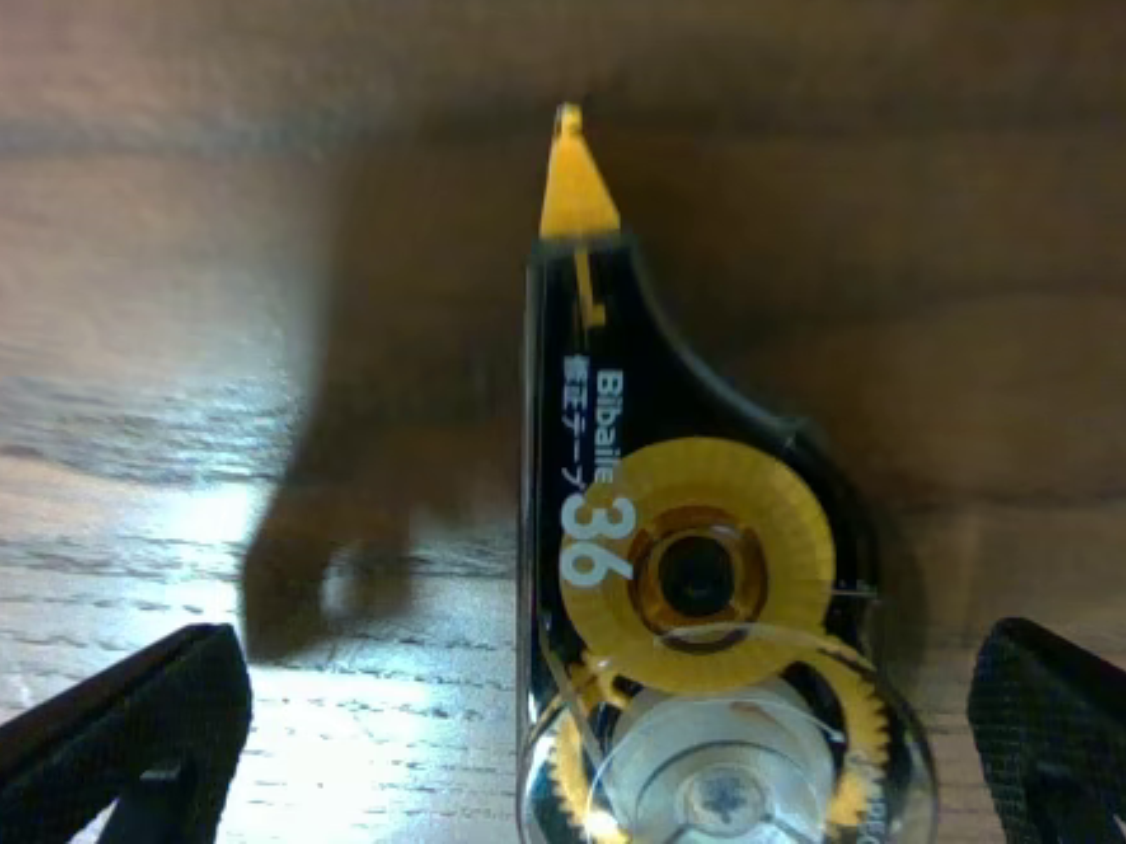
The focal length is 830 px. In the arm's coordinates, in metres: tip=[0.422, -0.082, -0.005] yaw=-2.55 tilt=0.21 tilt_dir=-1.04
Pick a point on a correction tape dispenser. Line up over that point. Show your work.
Correction tape dispenser: pixel (674, 527)
Going straight down, the gripper lands at: (603, 686)
Gap right in the image ~ 0.007 m
Gap up in the image ~ 0.023 m
Image right, in the arm's axes = (cos(yaw), sin(yaw)) = (cos(-2.55), sin(-2.55)) = (-0.830, -0.558)
Image up, in the arm's axes = (-sin(yaw), cos(yaw)) = (0.558, -0.830)
Move = gap right * image right + gap up * image up = 0.007 * (-0.830, -0.558) + 0.023 * (0.558, -0.830) = (0.007, -0.023) m
New position = tip + move = (0.422, -0.082) + (0.007, -0.023) = (0.429, -0.105) m
Length of the move = sqrt(0.007**2 + (-0.023)**2) = 0.024 m
Lined up before moving (within 0.02 m)? 0.024 >= 0.02, so no
